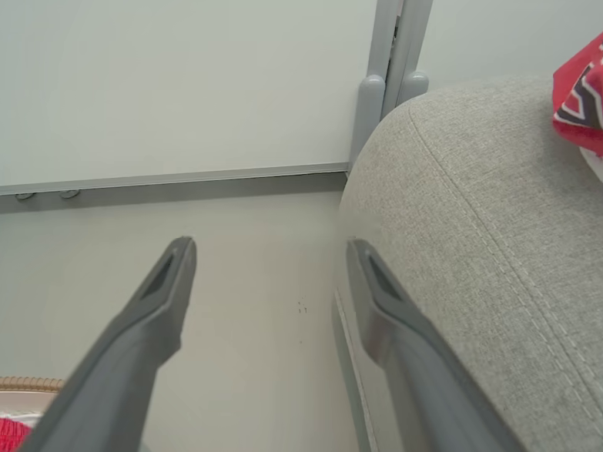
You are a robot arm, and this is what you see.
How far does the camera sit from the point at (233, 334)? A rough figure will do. 55 centimeters, roughly.
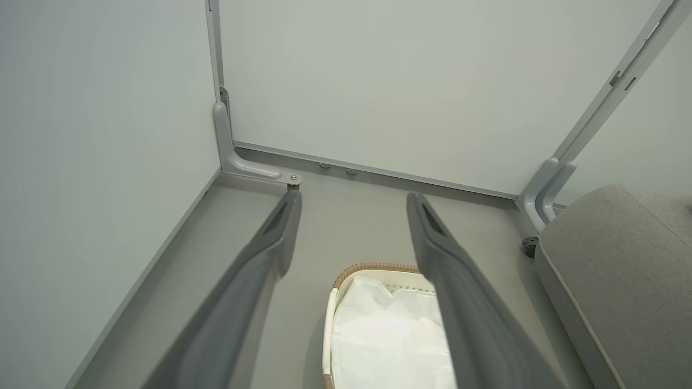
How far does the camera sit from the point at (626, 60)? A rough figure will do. 62 centimeters, roughly.
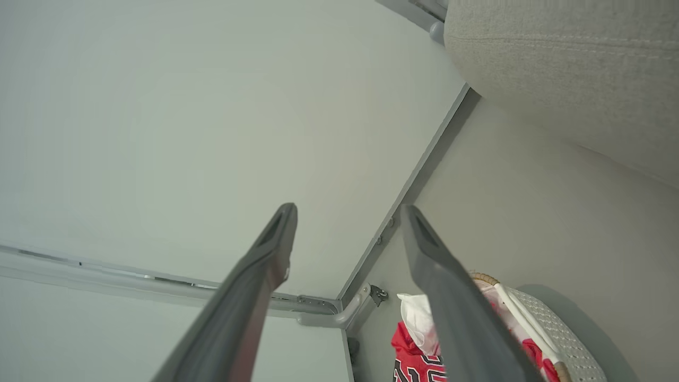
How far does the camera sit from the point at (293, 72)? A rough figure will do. 64 centimeters, roughly.
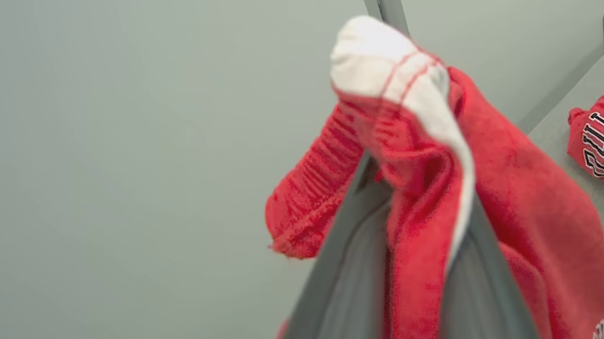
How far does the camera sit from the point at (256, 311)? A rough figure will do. 79 centimeters, roughly.
